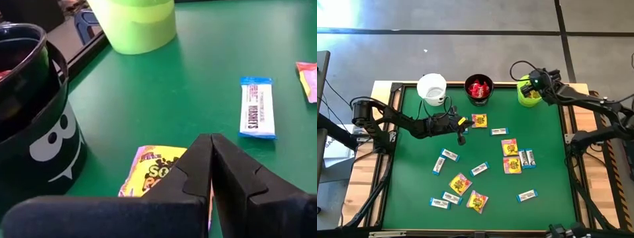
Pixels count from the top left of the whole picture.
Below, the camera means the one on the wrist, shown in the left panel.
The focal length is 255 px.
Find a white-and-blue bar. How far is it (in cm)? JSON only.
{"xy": [257, 106], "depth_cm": 24.5}
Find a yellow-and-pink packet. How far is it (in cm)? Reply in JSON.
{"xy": [151, 174], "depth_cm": 20.3}
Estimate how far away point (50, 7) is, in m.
3.190
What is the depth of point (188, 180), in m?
0.065
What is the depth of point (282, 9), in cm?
42.5
